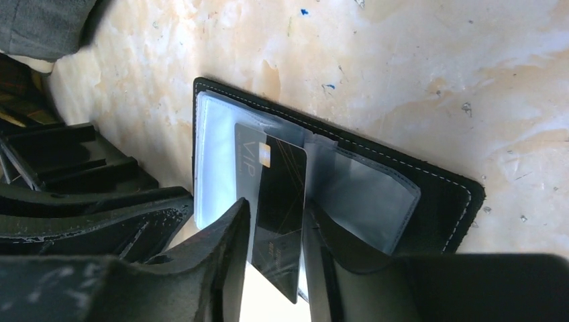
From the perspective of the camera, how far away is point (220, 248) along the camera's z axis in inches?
3.26

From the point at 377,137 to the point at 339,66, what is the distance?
0.034 metres

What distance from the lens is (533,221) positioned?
0.314 feet

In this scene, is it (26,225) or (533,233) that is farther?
(26,225)

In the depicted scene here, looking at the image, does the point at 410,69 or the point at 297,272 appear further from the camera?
the point at 297,272

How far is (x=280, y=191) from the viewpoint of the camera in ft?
0.471

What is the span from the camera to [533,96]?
0.087 m

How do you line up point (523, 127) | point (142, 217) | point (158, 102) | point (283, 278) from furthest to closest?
point (158, 102) > point (142, 217) > point (283, 278) > point (523, 127)

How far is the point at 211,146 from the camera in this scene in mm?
168

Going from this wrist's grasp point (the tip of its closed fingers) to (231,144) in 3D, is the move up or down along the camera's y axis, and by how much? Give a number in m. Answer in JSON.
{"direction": "up", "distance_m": 0.031}

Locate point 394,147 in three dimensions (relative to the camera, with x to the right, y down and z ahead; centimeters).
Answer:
(4.5, -0.6, 11.8)

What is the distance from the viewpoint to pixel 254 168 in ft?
0.496

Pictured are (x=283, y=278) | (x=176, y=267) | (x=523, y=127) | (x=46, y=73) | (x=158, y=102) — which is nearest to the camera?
(x=176, y=267)

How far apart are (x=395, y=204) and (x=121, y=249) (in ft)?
0.537

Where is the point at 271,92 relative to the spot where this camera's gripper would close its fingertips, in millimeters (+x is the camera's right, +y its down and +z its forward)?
(-3, -57, 1)

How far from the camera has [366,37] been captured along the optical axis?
11.3cm

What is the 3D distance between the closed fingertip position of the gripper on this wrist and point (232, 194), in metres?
0.034

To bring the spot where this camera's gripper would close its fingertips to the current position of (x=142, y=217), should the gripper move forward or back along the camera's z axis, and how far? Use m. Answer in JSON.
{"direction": "forward", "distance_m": 0.034}

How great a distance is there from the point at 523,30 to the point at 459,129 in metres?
0.033

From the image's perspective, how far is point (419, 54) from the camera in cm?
10.3

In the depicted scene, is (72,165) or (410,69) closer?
(410,69)

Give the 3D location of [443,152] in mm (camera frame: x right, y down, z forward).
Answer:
(59, -4, 107)

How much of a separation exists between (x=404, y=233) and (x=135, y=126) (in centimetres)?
23.5

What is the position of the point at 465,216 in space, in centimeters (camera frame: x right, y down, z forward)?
(6.7, 2.0, 10.6)

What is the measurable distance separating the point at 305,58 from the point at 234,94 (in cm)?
4.9

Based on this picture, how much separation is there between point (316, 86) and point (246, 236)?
74 millimetres

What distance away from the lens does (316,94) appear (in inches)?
5.27
